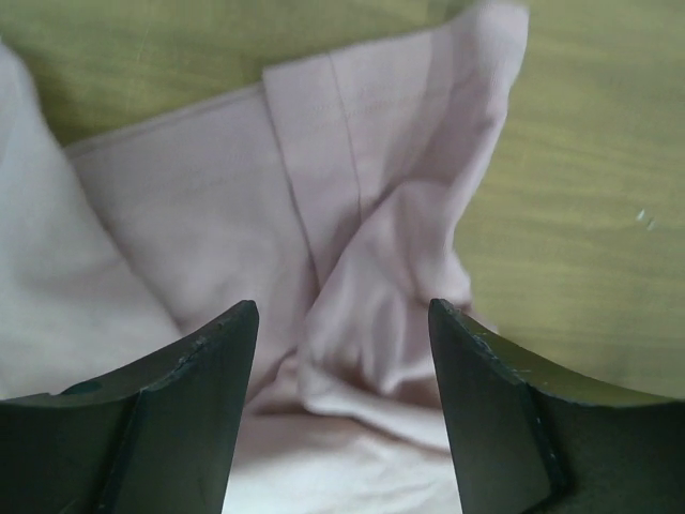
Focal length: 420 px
- What left-right shift would put the TCP in line with the pink cloth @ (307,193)?
- 14 mm to the left.
- How far does the TCP still need to travel forward to reach the level of the pink cloth?
(A) 314 mm (B) 96 mm (C) 53 mm (D) 174 mm
- (C) 53 mm
